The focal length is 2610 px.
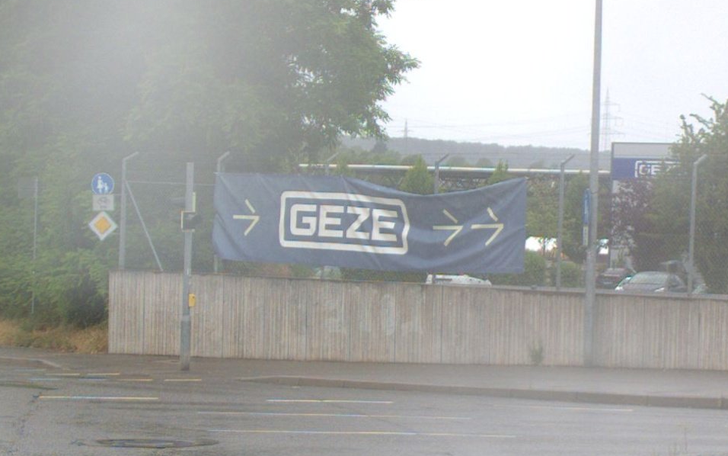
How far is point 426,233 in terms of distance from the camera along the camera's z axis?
42339mm

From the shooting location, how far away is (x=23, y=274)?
6202cm

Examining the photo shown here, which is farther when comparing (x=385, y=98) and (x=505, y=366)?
(x=385, y=98)

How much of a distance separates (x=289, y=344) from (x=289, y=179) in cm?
279

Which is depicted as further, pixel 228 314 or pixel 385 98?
pixel 385 98

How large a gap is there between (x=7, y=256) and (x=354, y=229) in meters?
21.4

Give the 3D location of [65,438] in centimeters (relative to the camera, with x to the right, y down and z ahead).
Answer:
(-275, 193, 2399)

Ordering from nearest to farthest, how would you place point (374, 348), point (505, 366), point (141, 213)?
1. point (505, 366)
2. point (374, 348)
3. point (141, 213)

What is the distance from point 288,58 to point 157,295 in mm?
6062

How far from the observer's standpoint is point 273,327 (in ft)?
146

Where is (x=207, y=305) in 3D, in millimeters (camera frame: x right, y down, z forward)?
(-2482, 1216, 41364)

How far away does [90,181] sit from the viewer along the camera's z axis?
180 feet

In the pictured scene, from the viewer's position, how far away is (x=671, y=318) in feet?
127

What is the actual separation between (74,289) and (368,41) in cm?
892

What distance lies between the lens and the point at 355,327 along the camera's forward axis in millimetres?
43383

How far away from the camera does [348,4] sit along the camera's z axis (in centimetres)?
4833

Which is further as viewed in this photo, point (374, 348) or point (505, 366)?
point (374, 348)

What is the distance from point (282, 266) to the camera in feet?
162

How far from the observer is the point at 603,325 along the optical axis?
130 ft

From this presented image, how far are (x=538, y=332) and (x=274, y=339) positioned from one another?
583cm

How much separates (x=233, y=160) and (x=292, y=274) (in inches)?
251

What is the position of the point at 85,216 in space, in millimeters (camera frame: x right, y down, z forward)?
(-5629, -237, 52857)

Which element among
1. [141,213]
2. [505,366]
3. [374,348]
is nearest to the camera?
[505,366]
